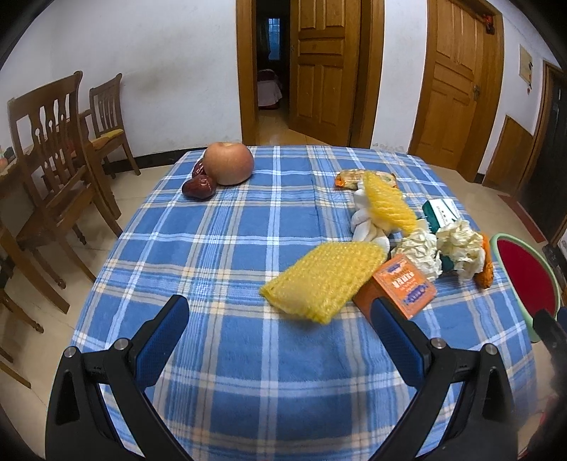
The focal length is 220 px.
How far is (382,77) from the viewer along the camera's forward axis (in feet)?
3.599

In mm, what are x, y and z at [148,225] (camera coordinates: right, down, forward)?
(-181, -13, 257)

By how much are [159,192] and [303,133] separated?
2070 mm

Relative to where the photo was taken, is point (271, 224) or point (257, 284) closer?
point (257, 284)

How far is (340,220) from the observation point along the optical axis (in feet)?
0.851

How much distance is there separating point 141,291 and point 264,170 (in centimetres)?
25.8

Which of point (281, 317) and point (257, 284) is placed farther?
point (257, 284)

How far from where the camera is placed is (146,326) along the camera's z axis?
0.237ft

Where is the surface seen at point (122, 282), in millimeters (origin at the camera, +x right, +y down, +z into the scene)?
(-176, 53, 191)

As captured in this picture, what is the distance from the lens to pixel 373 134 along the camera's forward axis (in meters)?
1.425

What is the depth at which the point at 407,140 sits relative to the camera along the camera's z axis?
1.423m

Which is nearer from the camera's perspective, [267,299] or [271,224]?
[267,299]

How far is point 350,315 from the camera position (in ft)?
0.565

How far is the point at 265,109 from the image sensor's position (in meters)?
2.995

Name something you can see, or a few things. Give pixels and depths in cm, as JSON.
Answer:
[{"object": "apple", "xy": [230, 163], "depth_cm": 28.5}]

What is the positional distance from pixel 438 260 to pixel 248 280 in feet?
0.606

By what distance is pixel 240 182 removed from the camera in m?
0.321

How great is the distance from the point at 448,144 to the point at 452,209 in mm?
2153
